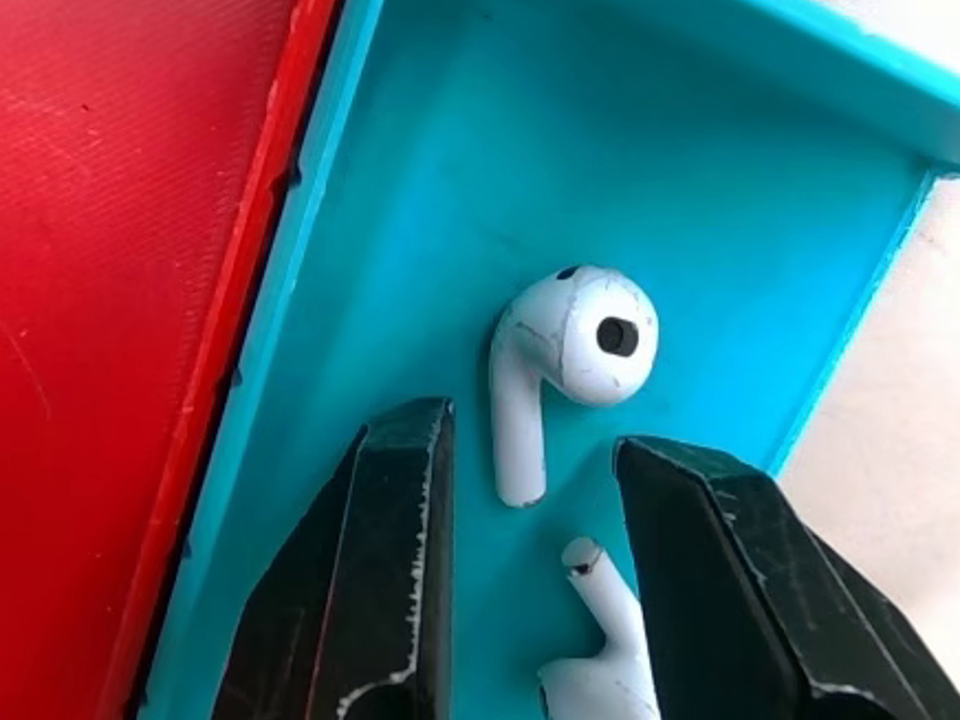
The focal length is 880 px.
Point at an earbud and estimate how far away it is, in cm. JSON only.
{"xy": [584, 326], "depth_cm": 9.1}
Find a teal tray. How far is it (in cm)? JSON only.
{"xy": [560, 89], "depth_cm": 9.2}
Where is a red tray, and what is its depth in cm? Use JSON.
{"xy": [56, 71], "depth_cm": 8.4}
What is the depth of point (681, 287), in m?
0.103
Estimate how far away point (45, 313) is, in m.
0.093
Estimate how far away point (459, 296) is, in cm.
9.9
